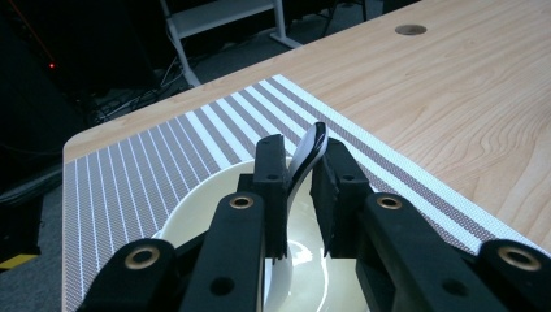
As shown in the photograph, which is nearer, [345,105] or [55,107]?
[345,105]

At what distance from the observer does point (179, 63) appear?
2.031 m

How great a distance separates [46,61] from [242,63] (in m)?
1.157

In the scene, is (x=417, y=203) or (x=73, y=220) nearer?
(x=417, y=203)

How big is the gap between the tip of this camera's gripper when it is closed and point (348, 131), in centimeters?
20.8

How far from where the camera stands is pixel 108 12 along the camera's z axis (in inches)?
54.53

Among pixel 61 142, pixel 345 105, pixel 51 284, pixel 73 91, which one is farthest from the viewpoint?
pixel 73 91

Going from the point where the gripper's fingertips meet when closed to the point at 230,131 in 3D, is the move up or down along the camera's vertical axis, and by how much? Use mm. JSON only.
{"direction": "up", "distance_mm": 31}

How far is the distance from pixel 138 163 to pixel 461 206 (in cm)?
32.1

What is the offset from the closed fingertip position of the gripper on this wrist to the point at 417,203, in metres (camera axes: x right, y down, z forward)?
(0.106, 0.037, 0.118)

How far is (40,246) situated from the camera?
1089mm

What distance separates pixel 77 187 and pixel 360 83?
0.359 metres

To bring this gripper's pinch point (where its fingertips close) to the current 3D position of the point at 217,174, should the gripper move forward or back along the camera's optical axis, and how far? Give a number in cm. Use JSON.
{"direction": "forward", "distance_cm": 7.7}

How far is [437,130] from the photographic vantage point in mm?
289

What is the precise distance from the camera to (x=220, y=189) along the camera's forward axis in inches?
7.54

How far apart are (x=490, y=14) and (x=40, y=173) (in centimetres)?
173.9

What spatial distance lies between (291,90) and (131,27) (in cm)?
140.0

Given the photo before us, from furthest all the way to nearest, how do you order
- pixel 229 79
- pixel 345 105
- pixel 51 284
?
1. pixel 51 284
2. pixel 229 79
3. pixel 345 105

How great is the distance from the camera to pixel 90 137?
0.372 m

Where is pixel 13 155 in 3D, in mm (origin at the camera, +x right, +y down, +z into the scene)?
(-1168, -4, 1248)

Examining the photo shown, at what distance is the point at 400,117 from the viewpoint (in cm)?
31.1

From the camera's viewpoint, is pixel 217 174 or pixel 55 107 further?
pixel 55 107

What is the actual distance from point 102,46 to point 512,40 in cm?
179.1

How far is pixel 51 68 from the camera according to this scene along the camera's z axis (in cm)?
161.1

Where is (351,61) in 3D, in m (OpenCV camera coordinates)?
(0.113, -0.141, 0.420)

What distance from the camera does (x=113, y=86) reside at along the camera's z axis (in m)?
1.757

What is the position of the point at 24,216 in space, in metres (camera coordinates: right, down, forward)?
(-1.068, 0.255, 1.188)
